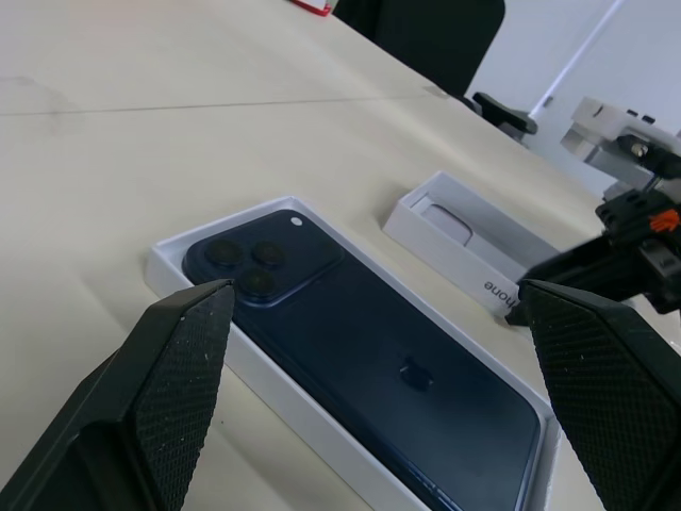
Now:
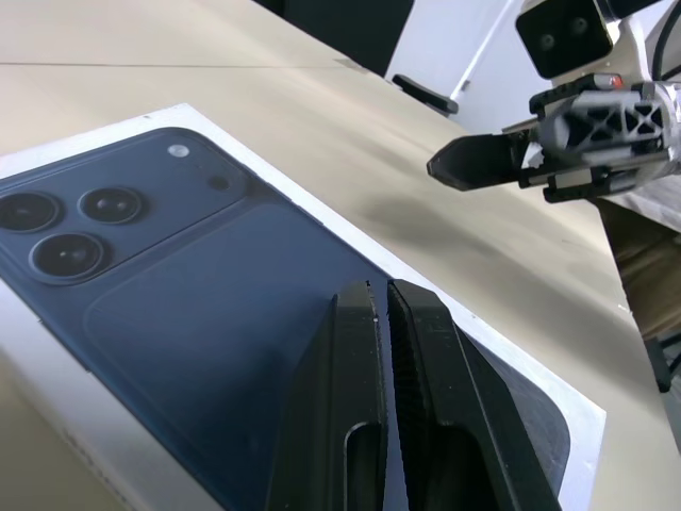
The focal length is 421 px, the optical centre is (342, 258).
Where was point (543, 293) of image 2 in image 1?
hidden
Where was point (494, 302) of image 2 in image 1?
hidden
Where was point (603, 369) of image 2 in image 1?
hidden
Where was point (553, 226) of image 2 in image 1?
hidden
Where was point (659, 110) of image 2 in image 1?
out of view
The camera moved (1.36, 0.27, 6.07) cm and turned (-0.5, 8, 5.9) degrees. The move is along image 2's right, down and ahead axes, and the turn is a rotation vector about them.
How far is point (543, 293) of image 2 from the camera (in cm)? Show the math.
Match in image 1: hidden, so can't triangulate
Estimated depth ≈ 27.4 cm
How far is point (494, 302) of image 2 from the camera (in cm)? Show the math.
Match in image 1: hidden, so can't triangulate
Estimated depth ≈ 23.7 cm
